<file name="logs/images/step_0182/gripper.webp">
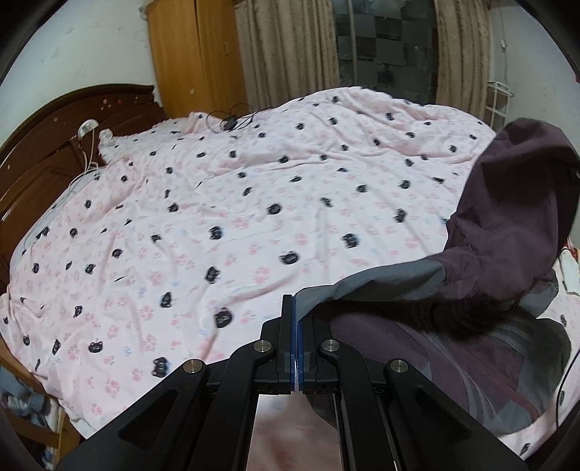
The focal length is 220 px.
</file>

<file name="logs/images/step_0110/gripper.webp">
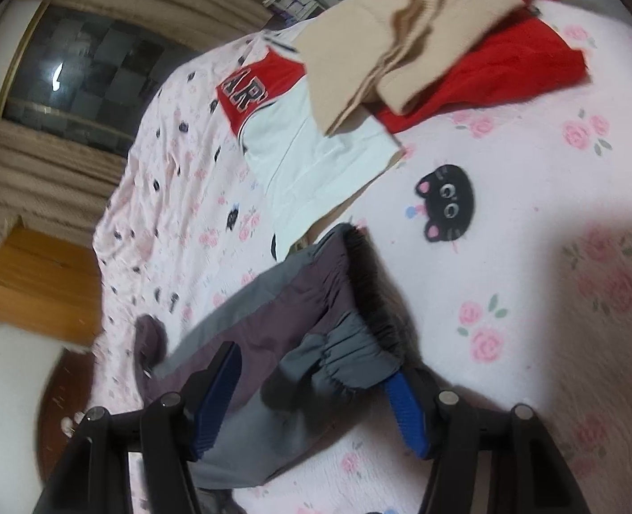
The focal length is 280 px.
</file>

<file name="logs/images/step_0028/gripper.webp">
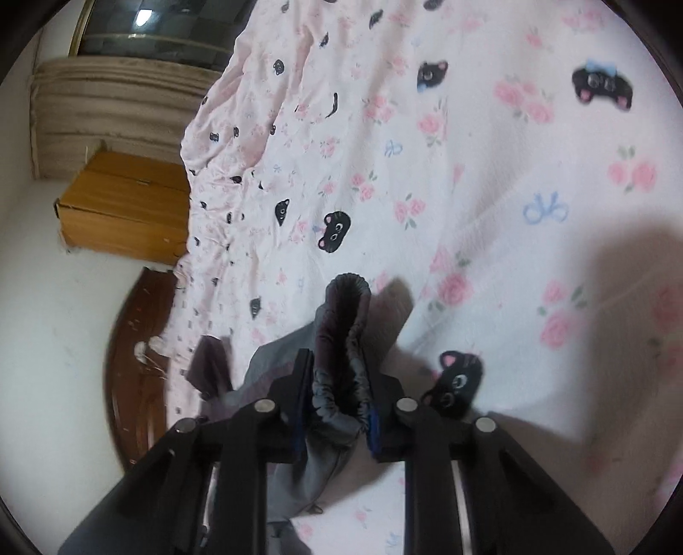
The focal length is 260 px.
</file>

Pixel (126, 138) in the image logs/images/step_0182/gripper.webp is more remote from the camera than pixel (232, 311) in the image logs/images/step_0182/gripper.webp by 56.6 cm.
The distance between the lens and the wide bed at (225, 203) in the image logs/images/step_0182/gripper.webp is 52.1 cm.
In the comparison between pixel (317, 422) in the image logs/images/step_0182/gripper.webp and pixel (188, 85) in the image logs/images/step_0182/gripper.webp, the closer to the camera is pixel (317, 422) in the image logs/images/step_0182/gripper.webp.
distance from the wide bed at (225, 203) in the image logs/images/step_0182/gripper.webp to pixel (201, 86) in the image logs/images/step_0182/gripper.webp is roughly 120.9 cm
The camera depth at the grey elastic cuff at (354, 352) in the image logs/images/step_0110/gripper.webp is 9.5 cm.
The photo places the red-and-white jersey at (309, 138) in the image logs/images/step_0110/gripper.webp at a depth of 16.5 cm.
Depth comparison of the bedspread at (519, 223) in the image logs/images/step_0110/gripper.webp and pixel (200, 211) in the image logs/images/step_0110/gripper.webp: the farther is pixel (200, 211) in the image logs/images/step_0110/gripper.webp.
